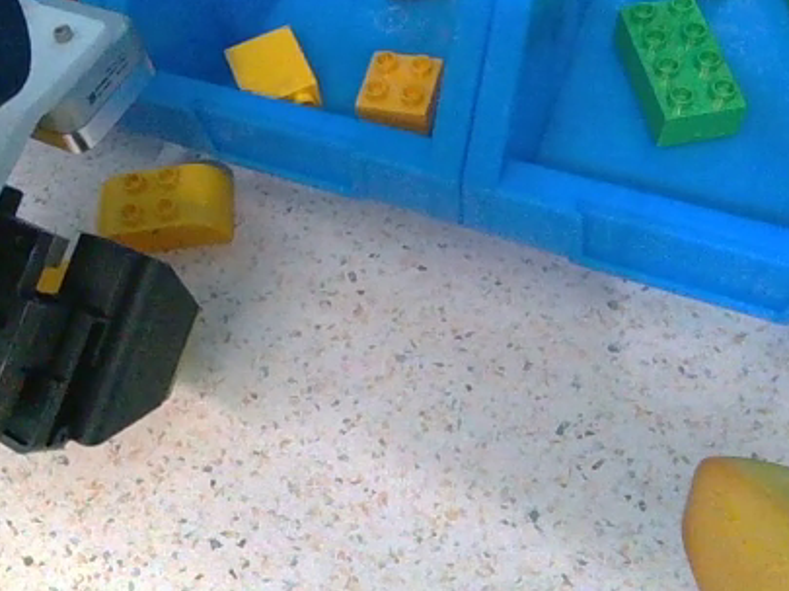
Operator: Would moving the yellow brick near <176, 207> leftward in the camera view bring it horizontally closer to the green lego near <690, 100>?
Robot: no
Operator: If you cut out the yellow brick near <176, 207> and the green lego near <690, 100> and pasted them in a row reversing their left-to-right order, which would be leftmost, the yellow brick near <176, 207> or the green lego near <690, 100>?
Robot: the green lego
